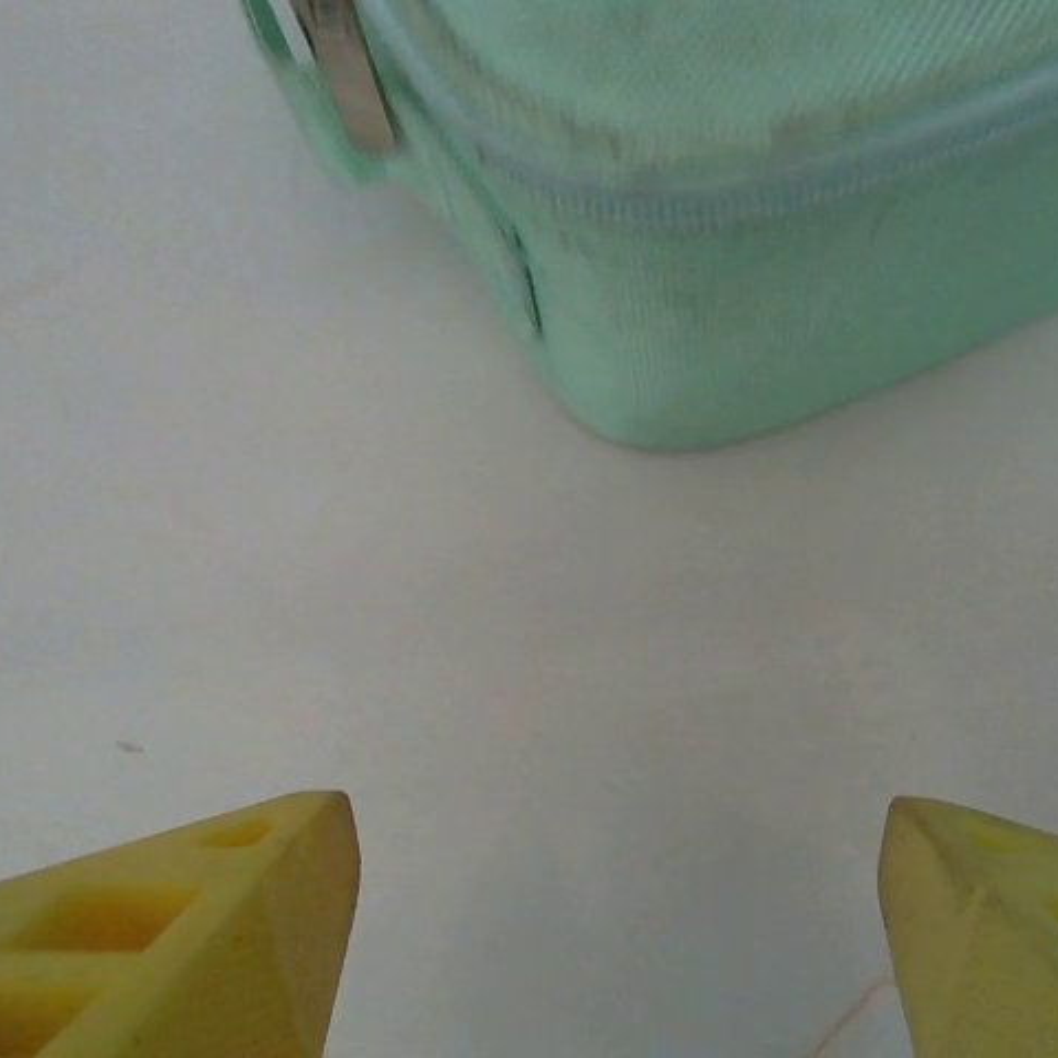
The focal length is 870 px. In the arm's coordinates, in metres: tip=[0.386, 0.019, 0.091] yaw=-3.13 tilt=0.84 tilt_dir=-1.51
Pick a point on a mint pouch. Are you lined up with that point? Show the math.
Mint pouch: pixel (834, 199)
Where the gripper would land if it went straight down: (642, 849)
Gap right in the picture ~ 0.030 m
Gap up in the picture ~ 0.082 m
Picture right, in the arm's axes = (cos(yaw), sin(yaw)) = (cos(-3.13), sin(-3.13)) = (-1.000, -0.012)
Picture up, in the arm's axes = (-sin(yaw), cos(yaw)) = (0.012, -1.000)
Move = gap right * picture right + gap up * picture up = 0.030 * (-1.000, -0.012) + 0.082 * (0.012, -1.000) = (-0.029, -0.082) m
Goal = tip + move = (0.386, 0.019) + (-0.029, -0.082) = (0.357, -0.063) m
Length of the move = sqrt((-0.029)**2 + (-0.082)**2) = 0.087 m
Lined up (within 0.02 m)? 0.087 >= 0.02, so no
